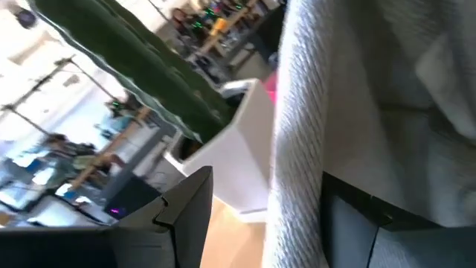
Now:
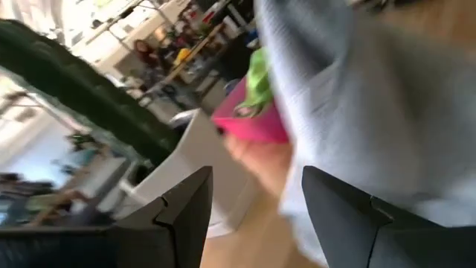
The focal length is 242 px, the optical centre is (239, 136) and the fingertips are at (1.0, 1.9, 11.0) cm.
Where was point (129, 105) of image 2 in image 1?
[178, 69]
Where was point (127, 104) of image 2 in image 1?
[176, 68]
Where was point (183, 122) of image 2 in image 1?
[236, 92]
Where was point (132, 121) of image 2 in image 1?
[183, 88]
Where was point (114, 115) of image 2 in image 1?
[162, 80]
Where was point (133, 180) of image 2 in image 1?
[178, 153]
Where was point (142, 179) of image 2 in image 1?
[190, 153]
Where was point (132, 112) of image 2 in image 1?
[183, 79]
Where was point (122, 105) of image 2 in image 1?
[171, 68]
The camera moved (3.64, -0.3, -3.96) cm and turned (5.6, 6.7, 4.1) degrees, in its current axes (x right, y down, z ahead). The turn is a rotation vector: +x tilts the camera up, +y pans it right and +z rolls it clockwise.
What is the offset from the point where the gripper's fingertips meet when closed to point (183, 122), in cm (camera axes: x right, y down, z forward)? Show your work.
In image 1: (236, 92)
Lens distortion: small
Without the rotation = (236, 92) rotated by (-5.6, -6.7, -4.1) degrees = (205, 117)
Parallax in x = 205 - 183 = 22 px
Pixels from centre = 205 - 239 = -34 px
Depth = (focal length * move right - pixels from centre * move ahead) / parallax = (242 * 3.64 - (-34) * (-3.96)) / 22 = (880.88 - 134.64) / 22 = 746.24 / 22 = 33.9 cm
Right of the camera = (x - centre x) * depth / focal length = (183 - 239) * 33.9 / 242 = -7.8 cm
Down from the camera = (y - centre y) * depth / focal length = (122 - 136) * 33.9 / 242 = -2.0 cm
From the fingertips = (right, down, depth) - fingertips = (-7.8, -2.0, 33.9) - (1.0, 1.9, 11.0) = (-8.8, -3.9, 22.9) cm
Between the fingers? no
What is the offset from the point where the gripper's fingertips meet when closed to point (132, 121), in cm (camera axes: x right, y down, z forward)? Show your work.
In image 1: (183, 88)
Lens distortion: small
Without the rotation = (183, 88) rotated by (-5.6, -6.7, -4.1) degrees = (151, 116)
Parallax in x = 151 - 132 = 19 px
Pixels from centre = 151 - 239 = -88 px
Depth = (focal length * move right - pixels from centre * move ahead) / parallax = (242 * 3.64 - (-88) * (-3.96)) / 19 = (880.88 - 348.48) / 19 = 532.4 / 19 = 28.0 cm
Right of the camera: about -12.6 cm
Down from the camera: about -1.7 cm
From the fingertips = (right, down, depth) - fingertips = (-12.6, -1.7, 28.0) - (1.0, 1.9, 11.0) = (-13.6, -3.6, 17.0) cm
Between the fingers? no
